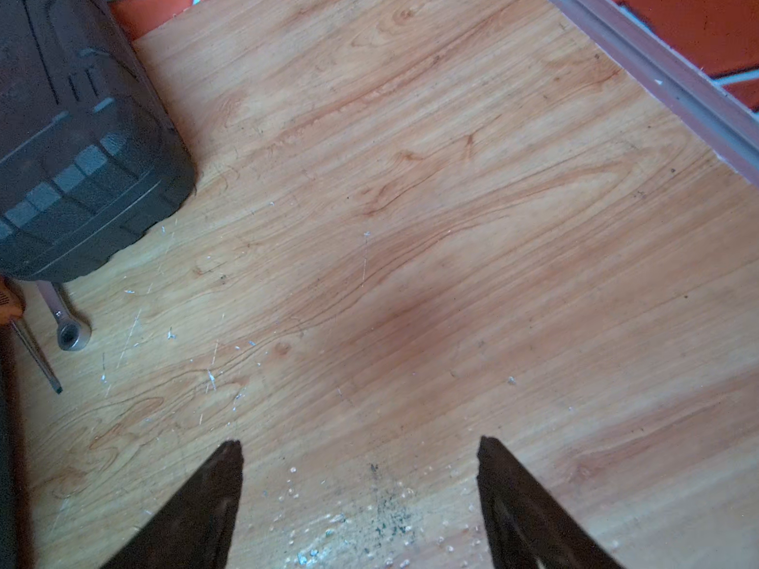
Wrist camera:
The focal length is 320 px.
Q1. If the photo were mistakenly rotated 180 degrees and then flipped left-to-right, which side of centre would the black case at 60,164 be on, left or right?
A1. left

Q2. If the camera turned toward the small wrench at 73,333 and badly overshot, from which edge of the view would the small wrench at 73,333 leave, right or left?
A2. right

